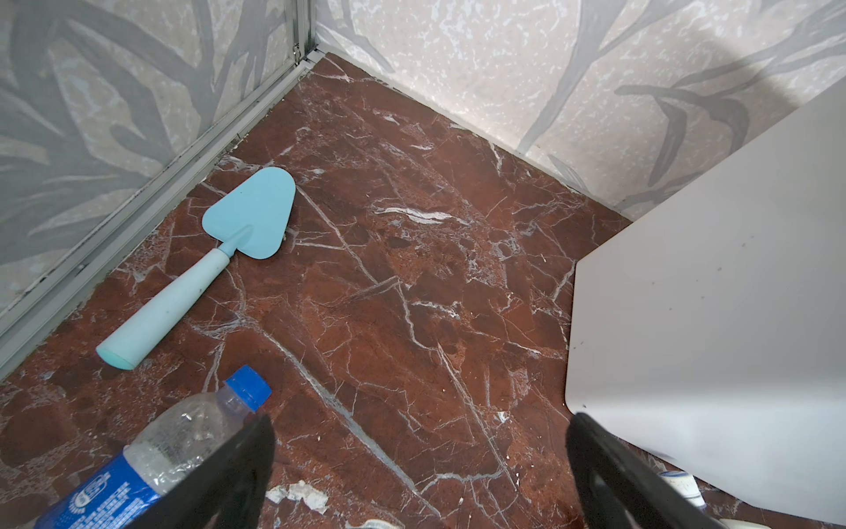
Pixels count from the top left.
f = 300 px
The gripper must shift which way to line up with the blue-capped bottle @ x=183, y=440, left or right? That's left.
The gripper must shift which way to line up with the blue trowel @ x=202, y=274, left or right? That's left.
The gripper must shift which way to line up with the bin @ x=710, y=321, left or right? That's right.
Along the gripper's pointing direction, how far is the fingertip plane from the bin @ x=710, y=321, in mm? About 110 millimeters.
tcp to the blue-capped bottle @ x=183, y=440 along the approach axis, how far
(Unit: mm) 58 millimeters ahead.
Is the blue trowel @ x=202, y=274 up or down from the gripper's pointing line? Move the gripper down.
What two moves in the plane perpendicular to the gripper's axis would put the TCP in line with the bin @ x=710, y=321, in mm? Move the gripper 211 millimeters to the right and 43 millimeters down.
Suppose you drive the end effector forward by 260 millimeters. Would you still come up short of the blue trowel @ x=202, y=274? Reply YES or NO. NO
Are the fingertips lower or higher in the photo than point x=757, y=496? The fingertips are higher in the photo.
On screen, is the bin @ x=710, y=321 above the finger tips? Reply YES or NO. YES.
